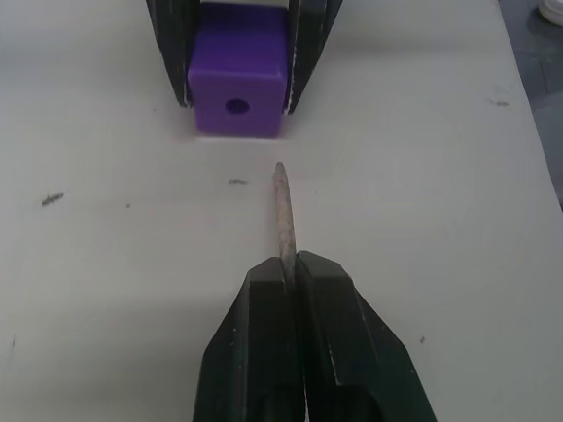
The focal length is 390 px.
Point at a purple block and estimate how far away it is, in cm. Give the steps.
Pixel: (239, 60)
Edge pixels: (189, 65), (287, 73)
Span in the image = sqrt((287 - 189)^2 + (73 - 65)^2) = 98 px
True span ≈ 2.8 cm
Depth = focal length * true span / span in the image = 390 * 2.8 / 98 = 11.1 cm
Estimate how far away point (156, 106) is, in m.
0.137
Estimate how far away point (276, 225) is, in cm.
11.7
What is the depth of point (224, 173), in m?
0.126
